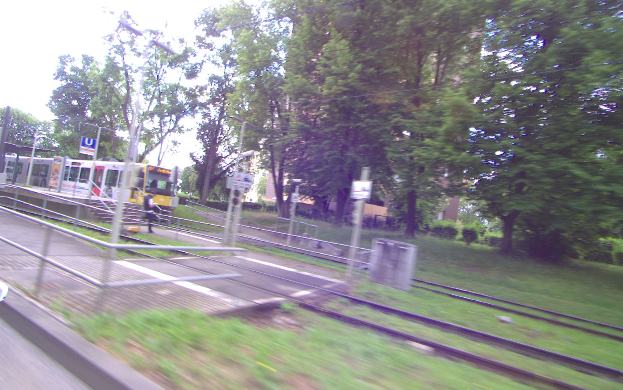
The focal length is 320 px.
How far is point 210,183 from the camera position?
39.2 metres

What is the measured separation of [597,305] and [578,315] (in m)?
1.89

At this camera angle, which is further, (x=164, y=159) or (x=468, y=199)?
(x=164, y=159)

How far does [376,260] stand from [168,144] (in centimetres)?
3235

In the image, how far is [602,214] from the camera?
1215 centimetres

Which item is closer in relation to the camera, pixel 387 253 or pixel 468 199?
pixel 387 253

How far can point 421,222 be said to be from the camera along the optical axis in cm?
2139

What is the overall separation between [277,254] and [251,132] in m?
13.6

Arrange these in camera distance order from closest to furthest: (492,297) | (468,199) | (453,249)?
(492,297), (468,199), (453,249)

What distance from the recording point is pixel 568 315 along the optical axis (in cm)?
971

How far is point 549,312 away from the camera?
960 cm

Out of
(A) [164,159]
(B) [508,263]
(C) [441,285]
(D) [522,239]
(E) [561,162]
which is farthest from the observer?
(A) [164,159]

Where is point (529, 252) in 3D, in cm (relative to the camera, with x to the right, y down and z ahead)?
(1308, 332, 1936)

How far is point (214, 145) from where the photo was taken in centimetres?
3218

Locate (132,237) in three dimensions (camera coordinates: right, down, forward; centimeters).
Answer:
(-740, 168, 1330)

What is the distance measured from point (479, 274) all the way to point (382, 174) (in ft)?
30.7

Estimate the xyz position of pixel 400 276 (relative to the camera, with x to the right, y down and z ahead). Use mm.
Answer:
(2488, 2194, 9005)

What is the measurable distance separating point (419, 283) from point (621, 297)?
303 inches

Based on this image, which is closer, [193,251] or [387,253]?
[387,253]

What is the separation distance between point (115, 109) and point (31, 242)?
107ft

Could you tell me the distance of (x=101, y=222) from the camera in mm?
15256

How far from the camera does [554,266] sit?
16.7 meters

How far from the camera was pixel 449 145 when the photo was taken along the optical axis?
1370cm
